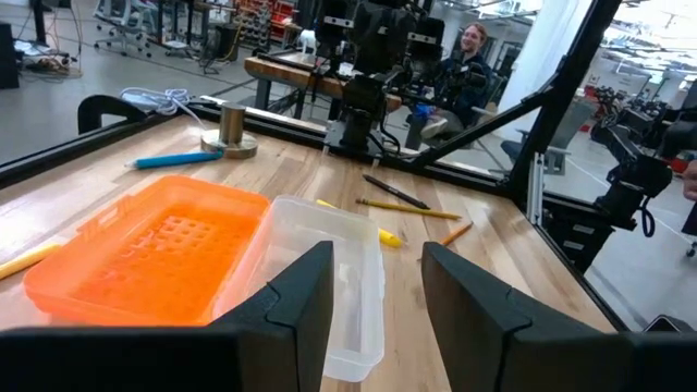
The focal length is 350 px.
the yellow marker @ <390, 240> along-axis distance ahead of gripper (cm): 33.7
sideways alignment to the yellow marker @ <390, 240> (cm; count left as positive): -4.2
